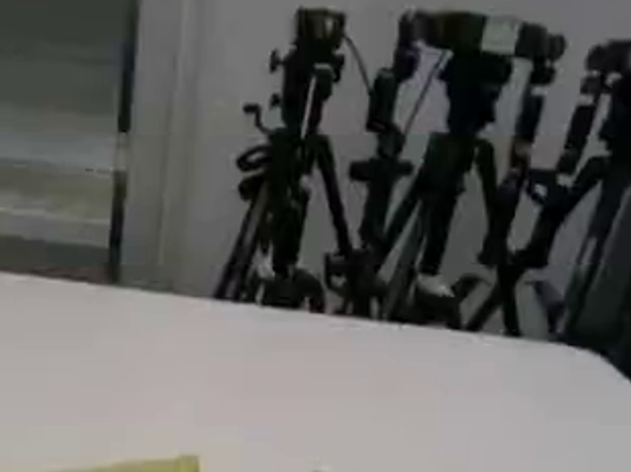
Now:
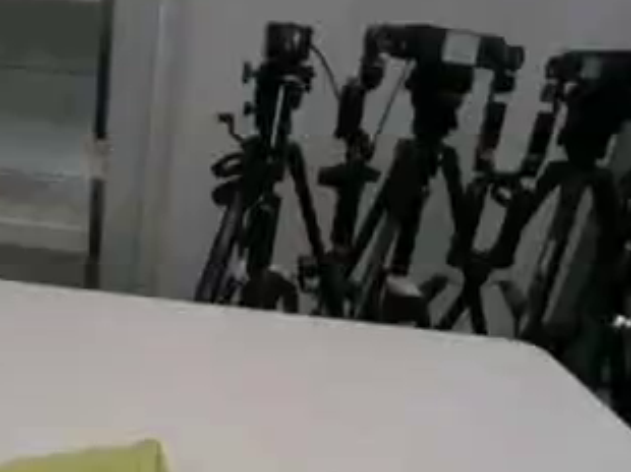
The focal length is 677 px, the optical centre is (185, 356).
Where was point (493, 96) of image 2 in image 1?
[531, 88]
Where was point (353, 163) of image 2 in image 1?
[384, 157]
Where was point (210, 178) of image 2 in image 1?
[235, 171]
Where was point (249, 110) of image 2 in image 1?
[276, 102]
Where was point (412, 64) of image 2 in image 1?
[448, 53]
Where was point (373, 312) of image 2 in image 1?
[402, 312]
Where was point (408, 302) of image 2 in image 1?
[438, 302]
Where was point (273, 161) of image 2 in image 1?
[303, 154]
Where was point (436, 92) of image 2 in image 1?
[474, 83]
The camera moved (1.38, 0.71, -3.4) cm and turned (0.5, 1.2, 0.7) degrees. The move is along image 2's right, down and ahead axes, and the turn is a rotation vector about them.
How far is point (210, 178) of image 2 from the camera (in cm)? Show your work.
Same point in image 1: (235, 171)
Lens distortion: small
With the camera's turn undone = (235, 171) rotated by (-0.5, -1.2, -0.7) degrees = (218, 177)
Disparity in x = 218 - 210 = 8 px, too small to triangulate
Depth ~ 152.0 cm
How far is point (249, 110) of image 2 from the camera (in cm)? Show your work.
Same point in image 1: (276, 102)
Lens distortion: small
With the camera's turn undone = (276, 102) rotated by (-0.5, -1.2, -0.7) degrees = (258, 108)
Disparity in x = 258 - 249 = 9 px, too small to triangulate
Depth ~ 113.5 cm
